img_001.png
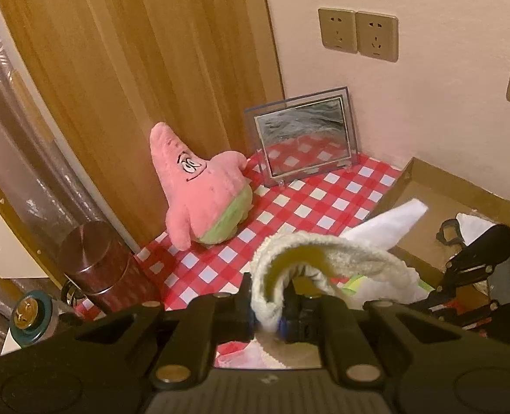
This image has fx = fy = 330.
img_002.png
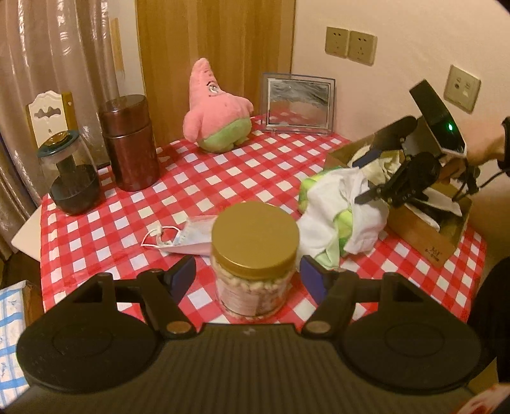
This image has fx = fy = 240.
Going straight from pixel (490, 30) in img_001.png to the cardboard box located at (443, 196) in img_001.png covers 0.354 m.
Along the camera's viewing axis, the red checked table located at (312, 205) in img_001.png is 0.663 m out.
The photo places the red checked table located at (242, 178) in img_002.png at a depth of 0.530 m.
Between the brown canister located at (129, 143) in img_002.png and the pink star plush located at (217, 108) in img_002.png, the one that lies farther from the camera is the pink star plush.
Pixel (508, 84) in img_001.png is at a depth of 0.379 m.
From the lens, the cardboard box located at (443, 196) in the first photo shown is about 0.592 m away.
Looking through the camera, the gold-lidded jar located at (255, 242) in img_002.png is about 0.237 m away.
